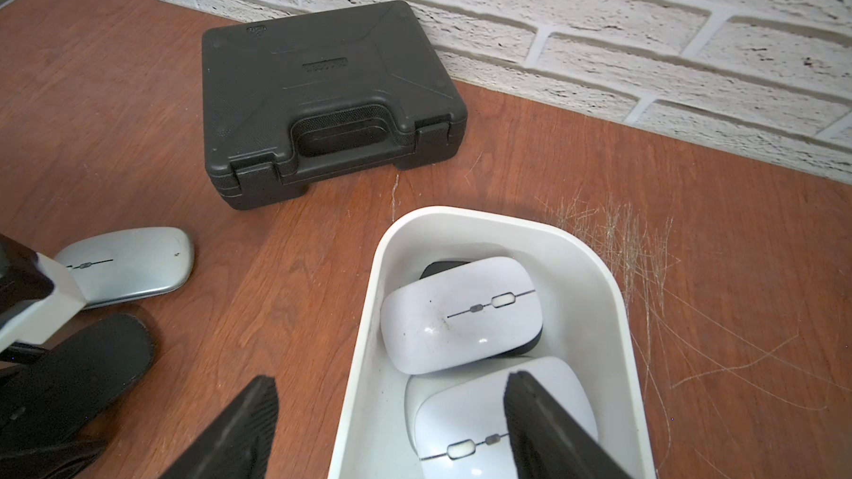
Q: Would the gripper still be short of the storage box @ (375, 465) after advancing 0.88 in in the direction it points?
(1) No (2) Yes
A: 2
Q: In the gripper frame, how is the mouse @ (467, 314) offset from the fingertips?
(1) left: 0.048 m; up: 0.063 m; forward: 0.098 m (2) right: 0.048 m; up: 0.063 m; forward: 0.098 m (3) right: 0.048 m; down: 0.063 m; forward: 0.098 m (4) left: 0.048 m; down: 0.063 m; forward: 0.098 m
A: 3
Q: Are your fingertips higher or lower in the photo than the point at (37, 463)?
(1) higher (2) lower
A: 1
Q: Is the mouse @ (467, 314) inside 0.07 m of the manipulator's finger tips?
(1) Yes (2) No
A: 2
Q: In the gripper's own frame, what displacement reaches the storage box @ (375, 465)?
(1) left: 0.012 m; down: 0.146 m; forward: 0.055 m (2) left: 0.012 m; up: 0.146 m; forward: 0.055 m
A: 1
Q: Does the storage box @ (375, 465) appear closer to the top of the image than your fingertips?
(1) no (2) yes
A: 1
